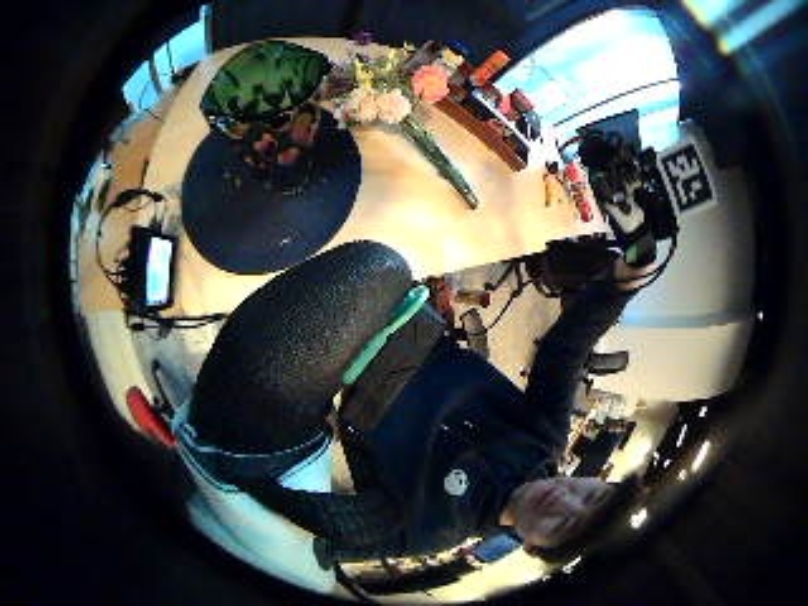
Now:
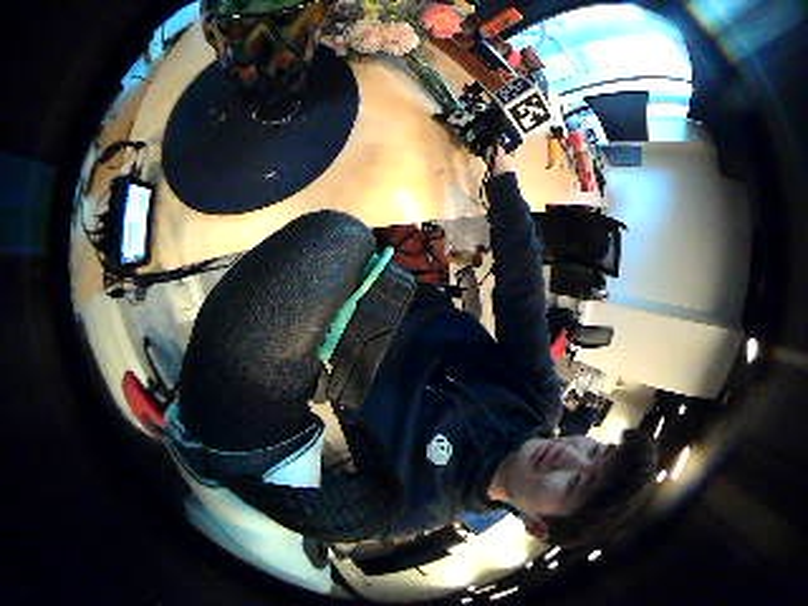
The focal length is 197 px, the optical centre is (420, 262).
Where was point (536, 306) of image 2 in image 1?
moved
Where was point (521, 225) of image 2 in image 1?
moved
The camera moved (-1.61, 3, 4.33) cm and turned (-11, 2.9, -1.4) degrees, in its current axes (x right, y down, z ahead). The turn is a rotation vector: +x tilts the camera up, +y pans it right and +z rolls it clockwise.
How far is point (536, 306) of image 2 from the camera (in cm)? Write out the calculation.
Same point in image 1: it moved, so can't triangulate
Estimated depth ≈ 36.9 cm
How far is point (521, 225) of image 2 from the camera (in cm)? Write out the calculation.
Same point in image 1: it moved, so can't triangulate
Estimated depth ≈ 38.1 cm
